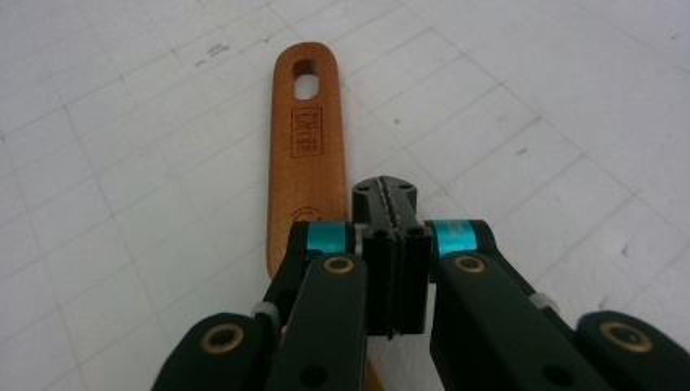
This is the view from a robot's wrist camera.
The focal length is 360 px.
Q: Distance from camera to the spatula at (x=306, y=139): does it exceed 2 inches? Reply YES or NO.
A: YES
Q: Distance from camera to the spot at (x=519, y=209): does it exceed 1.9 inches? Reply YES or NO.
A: YES
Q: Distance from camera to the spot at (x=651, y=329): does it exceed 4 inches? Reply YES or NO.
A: NO
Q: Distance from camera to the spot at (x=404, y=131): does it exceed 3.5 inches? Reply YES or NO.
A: YES
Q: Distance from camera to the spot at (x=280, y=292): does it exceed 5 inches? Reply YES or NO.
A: NO
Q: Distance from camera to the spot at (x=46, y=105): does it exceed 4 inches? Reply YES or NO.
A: YES
